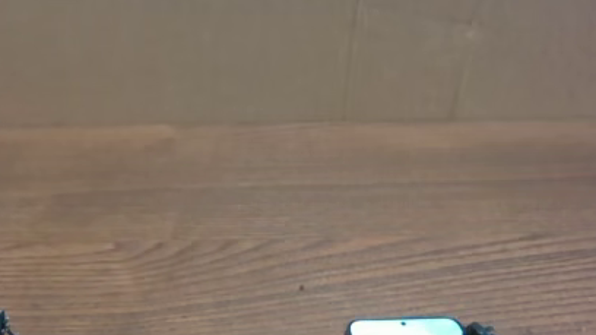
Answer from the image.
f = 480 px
> From the camera's point of view, is pixel (342, 277) more than 530 millimetres away?
no
> Where along the depth axis is pixel (228, 46), counting from the camera?
577 millimetres
> When you look at this picture and think about how far things are from the camera, which would you say is nearer, pixel (181, 240) or pixel (173, 59)?
pixel (181, 240)
> which one closer to camera, pixel (110, 266) or pixel (332, 212)?
pixel (110, 266)
